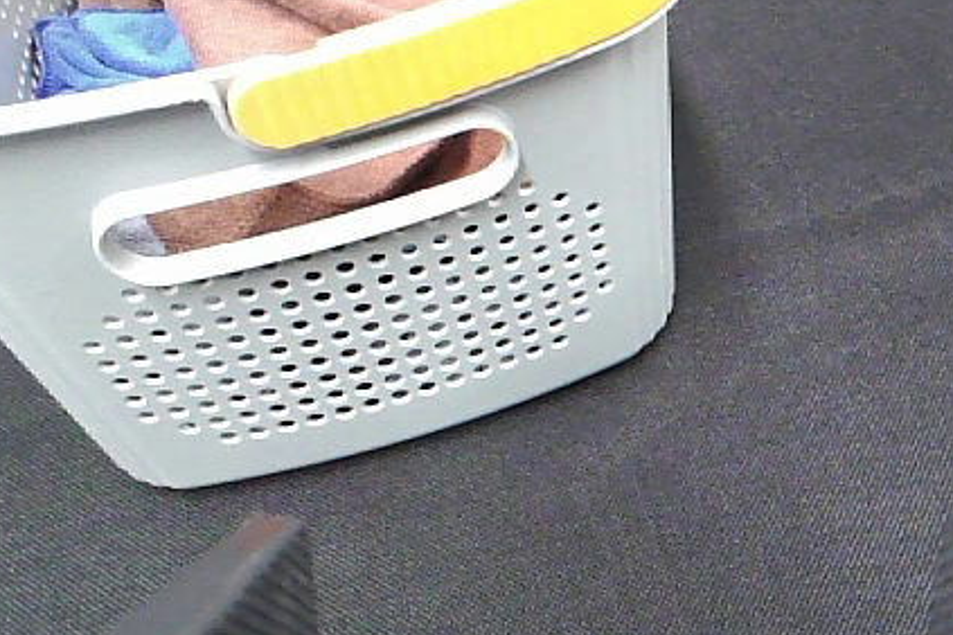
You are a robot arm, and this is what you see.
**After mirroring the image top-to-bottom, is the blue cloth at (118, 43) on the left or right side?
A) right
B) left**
B

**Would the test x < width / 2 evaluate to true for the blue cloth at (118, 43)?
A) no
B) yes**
B

